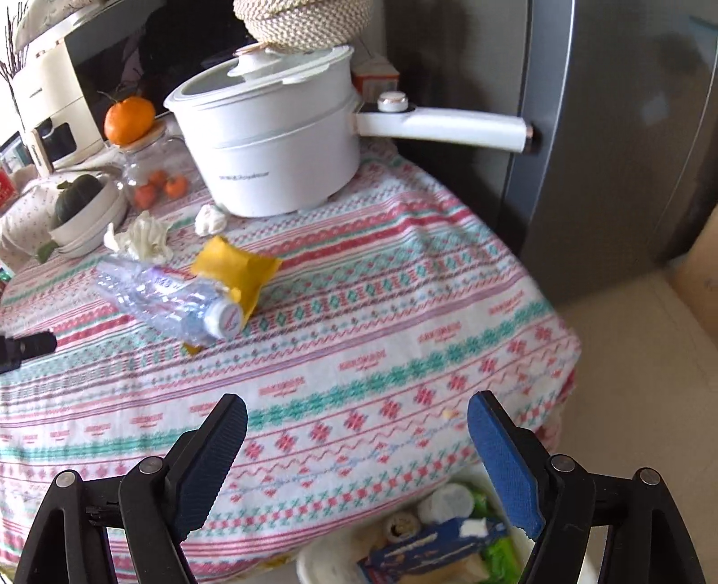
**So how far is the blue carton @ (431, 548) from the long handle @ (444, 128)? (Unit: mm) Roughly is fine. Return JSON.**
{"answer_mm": 472}

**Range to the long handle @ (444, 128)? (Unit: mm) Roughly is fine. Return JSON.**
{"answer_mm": 335}

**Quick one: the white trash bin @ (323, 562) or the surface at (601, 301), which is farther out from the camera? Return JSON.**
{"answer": "surface at (601, 301)"}

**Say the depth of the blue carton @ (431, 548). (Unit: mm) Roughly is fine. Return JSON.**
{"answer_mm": 294}

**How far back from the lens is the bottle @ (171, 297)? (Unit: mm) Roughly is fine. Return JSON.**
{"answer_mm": 251}

